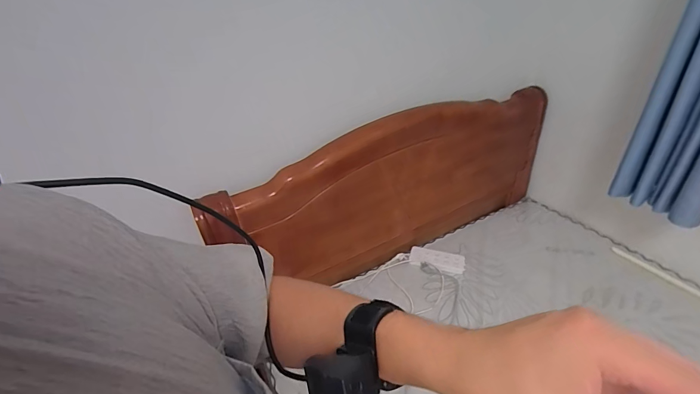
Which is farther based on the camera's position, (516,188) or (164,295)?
(516,188)

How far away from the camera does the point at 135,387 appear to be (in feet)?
0.60

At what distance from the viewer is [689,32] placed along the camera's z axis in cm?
93.0

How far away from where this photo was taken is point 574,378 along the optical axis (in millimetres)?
186

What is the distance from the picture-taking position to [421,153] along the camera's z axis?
1250mm

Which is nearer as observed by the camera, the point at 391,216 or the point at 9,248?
the point at 9,248

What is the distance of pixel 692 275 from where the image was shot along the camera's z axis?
4.447 feet

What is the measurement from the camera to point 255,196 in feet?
3.50

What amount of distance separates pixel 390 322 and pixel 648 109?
47.67 inches

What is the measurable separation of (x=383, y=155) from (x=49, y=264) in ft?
3.38

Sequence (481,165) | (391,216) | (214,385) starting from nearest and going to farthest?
(214,385) < (391,216) < (481,165)

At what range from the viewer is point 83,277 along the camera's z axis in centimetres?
19.9

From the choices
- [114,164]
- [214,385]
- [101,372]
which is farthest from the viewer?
[114,164]

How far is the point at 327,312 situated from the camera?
0.34 meters

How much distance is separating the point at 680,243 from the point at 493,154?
29.88 inches

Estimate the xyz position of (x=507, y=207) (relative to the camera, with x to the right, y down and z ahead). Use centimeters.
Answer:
(73.4, 4.9, 168.6)

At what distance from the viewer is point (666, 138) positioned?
1.07 meters

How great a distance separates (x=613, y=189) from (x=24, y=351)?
4.786 feet

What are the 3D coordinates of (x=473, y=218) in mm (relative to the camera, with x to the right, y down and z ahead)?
(551, 95, 1616)

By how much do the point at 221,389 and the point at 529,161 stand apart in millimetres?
1689

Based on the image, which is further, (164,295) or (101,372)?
(164,295)

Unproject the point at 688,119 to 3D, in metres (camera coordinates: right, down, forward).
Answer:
(0.953, -0.219, 1.017)

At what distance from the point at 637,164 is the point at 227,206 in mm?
1274
